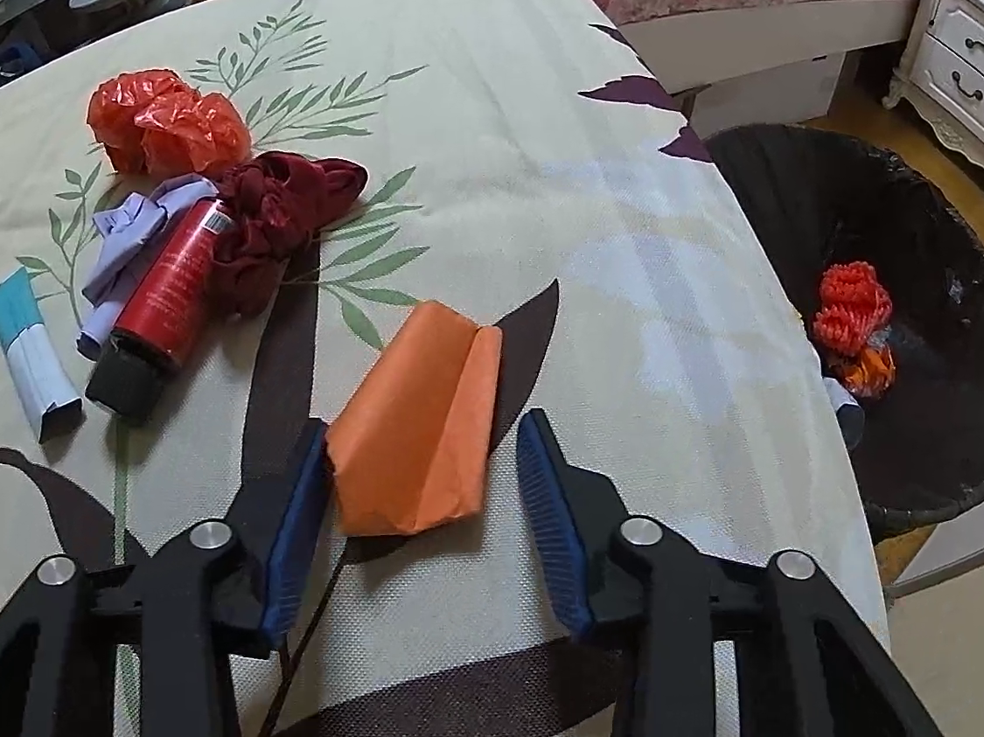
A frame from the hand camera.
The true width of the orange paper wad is 3 centimetres.
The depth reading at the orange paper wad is 11 centimetres.
